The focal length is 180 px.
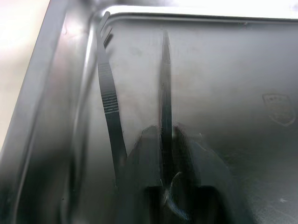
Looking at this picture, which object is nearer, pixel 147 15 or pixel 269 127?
pixel 269 127

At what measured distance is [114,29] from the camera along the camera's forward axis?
13.7cm

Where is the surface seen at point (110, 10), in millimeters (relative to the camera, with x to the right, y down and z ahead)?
(-31, -79, 141)

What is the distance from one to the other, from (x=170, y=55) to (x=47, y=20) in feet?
0.266

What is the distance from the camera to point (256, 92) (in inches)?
4.76

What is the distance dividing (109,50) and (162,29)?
45mm

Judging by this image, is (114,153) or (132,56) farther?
(132,56)

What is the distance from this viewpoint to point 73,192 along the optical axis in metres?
0.086

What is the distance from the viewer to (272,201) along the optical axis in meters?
0.088

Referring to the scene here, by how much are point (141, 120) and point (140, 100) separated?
0.014m

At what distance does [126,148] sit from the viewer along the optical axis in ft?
0.307

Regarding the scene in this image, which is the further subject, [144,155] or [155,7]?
[155,7]

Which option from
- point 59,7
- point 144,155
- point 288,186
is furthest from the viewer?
point 59,7

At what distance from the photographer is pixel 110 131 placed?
0.100 m

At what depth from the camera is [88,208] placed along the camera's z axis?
0.271ft

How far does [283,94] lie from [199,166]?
9.5 centimetres

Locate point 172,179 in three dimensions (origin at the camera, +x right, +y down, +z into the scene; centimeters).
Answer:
(1.0, 3.1, 8.4)

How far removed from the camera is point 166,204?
3.18 inches

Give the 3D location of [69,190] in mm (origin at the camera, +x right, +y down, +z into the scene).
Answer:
(-39, 38, 86)

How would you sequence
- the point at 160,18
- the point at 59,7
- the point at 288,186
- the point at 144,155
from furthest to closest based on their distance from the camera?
1. the point at 160,18
2. the point at 59,7
3. the point at 288,186
4. the point at 144,155

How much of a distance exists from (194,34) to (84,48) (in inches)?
3.26

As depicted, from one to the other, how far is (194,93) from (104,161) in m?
0.068

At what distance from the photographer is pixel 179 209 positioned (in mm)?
79
